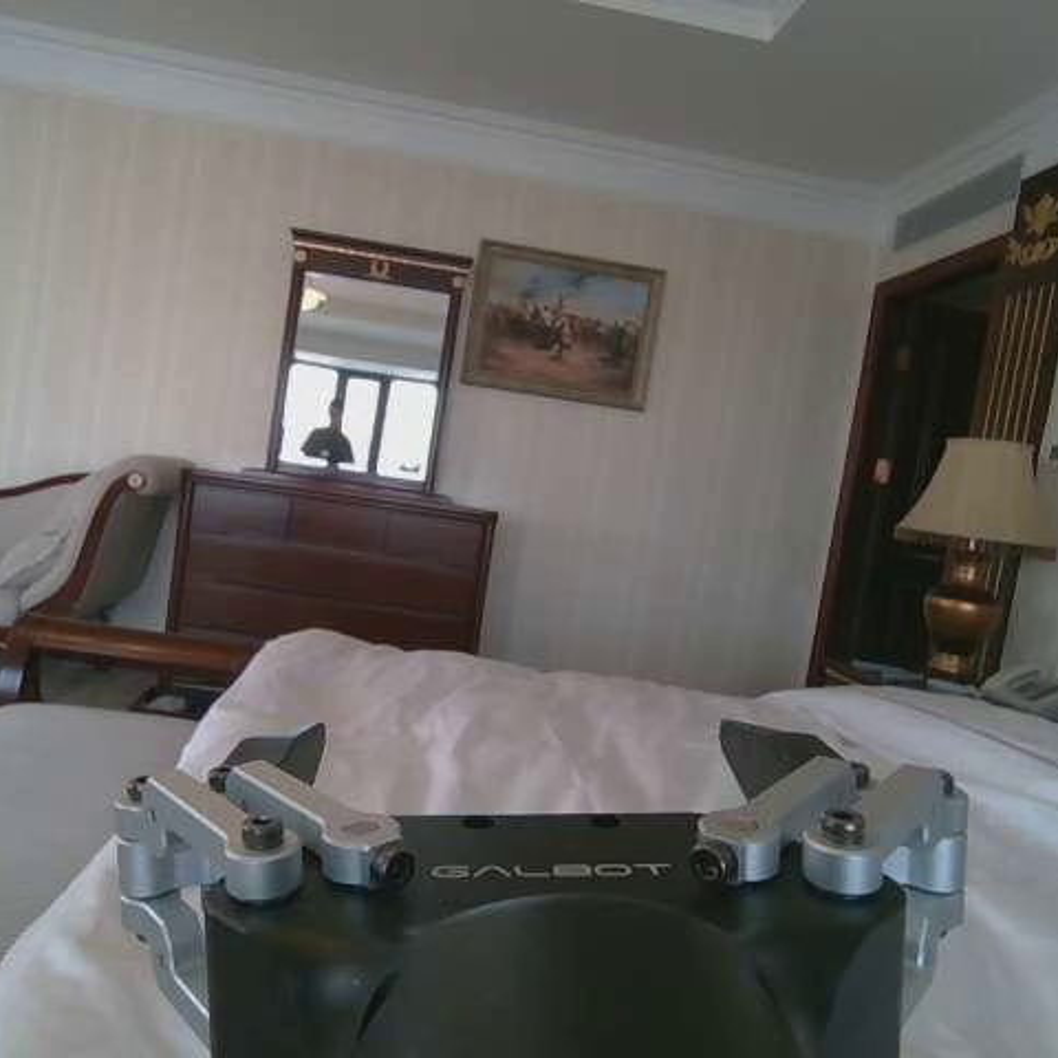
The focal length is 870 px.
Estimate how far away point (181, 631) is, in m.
3.17
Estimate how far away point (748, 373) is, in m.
3.83
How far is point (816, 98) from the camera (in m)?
3.09
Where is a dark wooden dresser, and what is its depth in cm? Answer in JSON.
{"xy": [281, 552], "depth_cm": 320.0}
